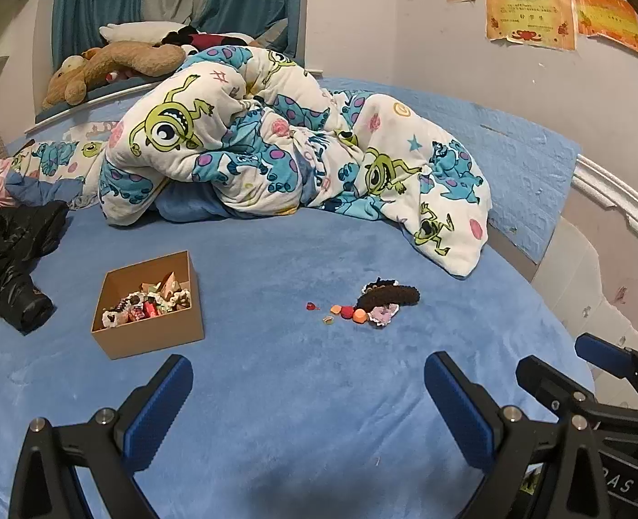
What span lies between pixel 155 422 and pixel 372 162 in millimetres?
866

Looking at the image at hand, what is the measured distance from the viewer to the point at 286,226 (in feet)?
2.513

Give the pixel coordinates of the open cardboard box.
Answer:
[148,318]

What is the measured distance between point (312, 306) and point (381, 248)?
26.2 cm

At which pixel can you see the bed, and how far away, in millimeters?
(270, 400), 364 millimeters

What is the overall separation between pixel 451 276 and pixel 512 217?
0.398 metres

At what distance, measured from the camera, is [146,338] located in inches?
15.55

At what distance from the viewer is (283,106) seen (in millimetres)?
838

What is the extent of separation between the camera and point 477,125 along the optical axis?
0.810 m

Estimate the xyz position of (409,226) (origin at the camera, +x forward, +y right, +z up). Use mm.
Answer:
(718, 242, 91)

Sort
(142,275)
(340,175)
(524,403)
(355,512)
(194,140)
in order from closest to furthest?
(355,512) → (524,403) → (142,275) → (194,140) → (340,175)

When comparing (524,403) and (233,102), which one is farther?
(233,102)

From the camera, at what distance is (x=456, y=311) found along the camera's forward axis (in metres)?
0.507

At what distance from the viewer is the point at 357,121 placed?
2.787ft

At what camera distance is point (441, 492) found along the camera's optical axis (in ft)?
0.798

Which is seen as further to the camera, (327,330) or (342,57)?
(342,57)

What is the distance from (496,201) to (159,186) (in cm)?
107.9

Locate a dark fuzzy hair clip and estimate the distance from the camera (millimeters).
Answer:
[391,297], 501 millimeters

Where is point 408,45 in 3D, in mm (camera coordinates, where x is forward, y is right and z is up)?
(1040, 451, 1067)

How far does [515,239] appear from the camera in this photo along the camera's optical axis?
0.745 m
